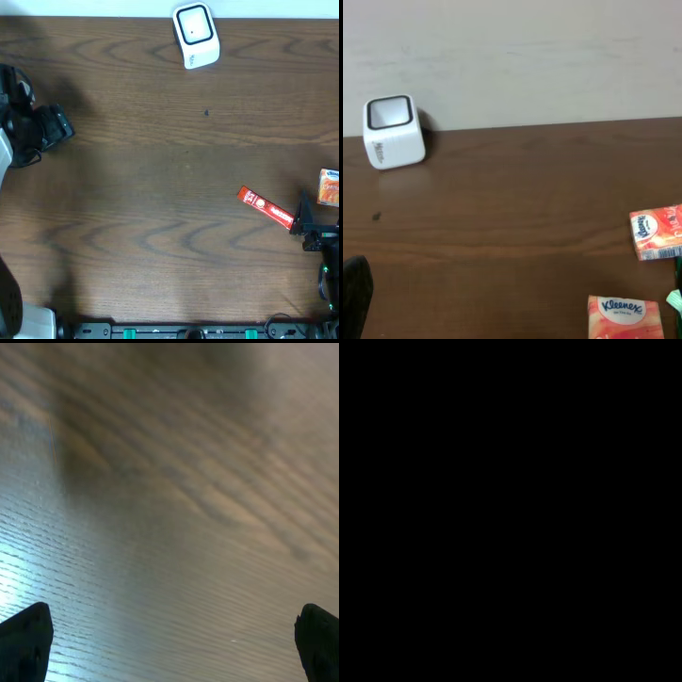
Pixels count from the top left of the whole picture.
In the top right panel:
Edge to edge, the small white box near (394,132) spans 3 in.
